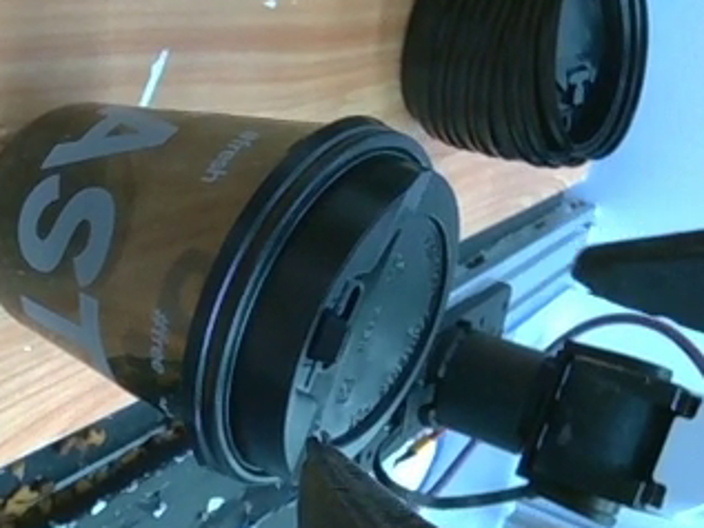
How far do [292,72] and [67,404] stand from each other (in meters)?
0.153

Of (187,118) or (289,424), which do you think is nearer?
(289,424)

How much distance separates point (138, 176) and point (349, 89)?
0.214 meters

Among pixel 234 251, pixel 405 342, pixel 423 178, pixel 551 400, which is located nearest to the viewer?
pixel 234 251

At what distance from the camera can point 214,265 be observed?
0.196 metres

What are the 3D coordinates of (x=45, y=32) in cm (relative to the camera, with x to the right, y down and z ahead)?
(-8.3, -6.3, 25.4)

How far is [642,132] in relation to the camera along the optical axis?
82.8 cm

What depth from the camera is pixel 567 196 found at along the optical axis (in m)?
0.848

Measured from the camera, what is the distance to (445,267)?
25.2cm

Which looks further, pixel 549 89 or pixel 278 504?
pixel 278 504

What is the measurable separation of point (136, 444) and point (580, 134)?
0.244m

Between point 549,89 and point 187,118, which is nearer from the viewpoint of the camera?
point 187,118

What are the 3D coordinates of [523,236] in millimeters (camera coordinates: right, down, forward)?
(117, -18, 726)

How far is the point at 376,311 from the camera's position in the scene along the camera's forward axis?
229 millimetres

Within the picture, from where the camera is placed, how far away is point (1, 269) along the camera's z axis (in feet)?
0.774

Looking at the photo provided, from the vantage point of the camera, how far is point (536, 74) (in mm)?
416

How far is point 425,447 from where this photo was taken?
63.4 cm

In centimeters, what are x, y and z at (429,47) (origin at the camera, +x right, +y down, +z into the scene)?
(3.1, -9.3, 44.0)

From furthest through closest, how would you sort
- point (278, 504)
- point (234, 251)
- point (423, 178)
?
point (278, 504) > point (423, 178) > point (234, 251)

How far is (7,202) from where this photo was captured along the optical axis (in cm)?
23.3

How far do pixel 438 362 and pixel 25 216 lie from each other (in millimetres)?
386

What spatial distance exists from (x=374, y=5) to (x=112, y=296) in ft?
0.796

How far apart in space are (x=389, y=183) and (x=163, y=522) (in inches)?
8.92
